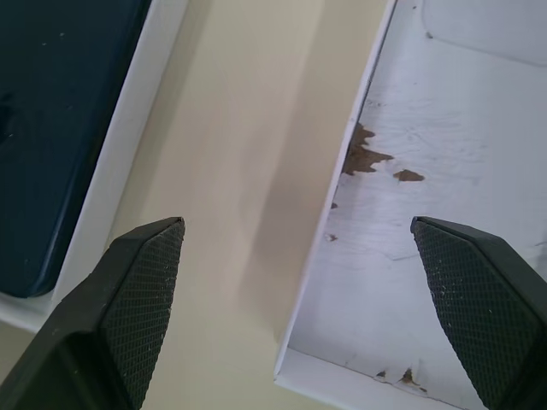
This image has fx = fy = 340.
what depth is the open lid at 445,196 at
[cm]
13.7cm.

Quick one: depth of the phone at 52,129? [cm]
12.7cm.

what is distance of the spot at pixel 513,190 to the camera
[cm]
13.5cm.

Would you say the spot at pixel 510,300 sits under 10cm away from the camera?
Yes.

